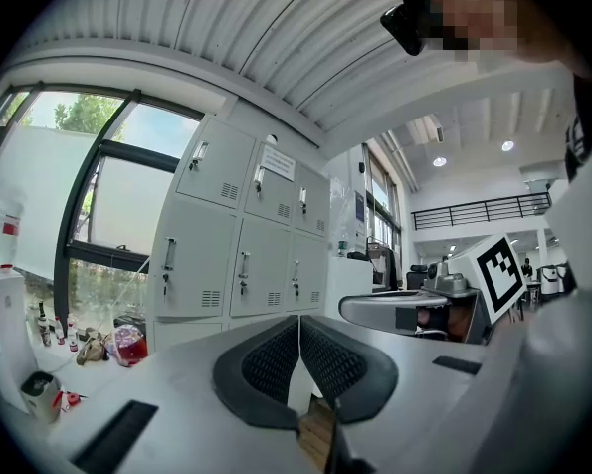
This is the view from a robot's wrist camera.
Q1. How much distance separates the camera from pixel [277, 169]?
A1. 78.4 centimetres

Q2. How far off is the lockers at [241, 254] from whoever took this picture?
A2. 61.3 centimetres

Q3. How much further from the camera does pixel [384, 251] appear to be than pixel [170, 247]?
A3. 188.5 centimetres

